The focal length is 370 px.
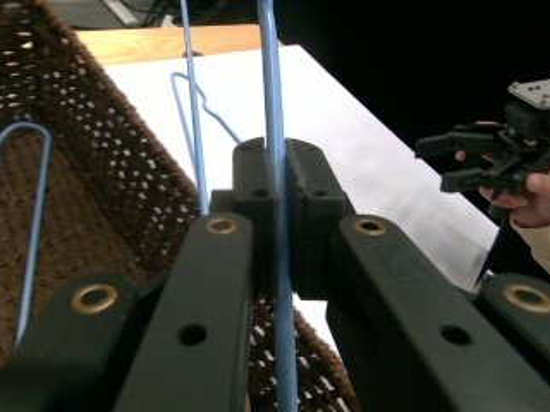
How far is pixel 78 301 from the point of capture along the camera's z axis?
0.059 m

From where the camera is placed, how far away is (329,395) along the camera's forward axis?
203 millimetres

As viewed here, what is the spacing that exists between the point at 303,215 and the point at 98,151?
25.3cm

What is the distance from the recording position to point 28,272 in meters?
0.254

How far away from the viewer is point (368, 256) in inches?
2.78

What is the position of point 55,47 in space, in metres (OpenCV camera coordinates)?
(-0.167, -0.121, 0.273)

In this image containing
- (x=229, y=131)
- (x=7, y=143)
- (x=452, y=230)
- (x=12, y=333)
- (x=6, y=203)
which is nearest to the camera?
(x=12, y=333)

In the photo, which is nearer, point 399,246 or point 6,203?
point 399,246

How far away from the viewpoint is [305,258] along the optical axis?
0.291 feet

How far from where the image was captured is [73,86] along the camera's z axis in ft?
0.914

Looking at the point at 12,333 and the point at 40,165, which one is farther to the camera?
the point at 40,165

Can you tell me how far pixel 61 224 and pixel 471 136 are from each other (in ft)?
1.486

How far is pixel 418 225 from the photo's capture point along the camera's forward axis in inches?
21.69

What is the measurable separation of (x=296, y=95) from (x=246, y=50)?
0.150 m

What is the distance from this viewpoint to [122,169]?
27.1cm

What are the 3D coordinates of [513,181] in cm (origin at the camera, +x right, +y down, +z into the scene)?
(24.6, -2.6, 40.0)

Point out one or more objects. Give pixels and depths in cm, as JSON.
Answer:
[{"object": "basket", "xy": [18, 215], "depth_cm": 27.9}]

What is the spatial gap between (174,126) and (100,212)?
0.519 feet
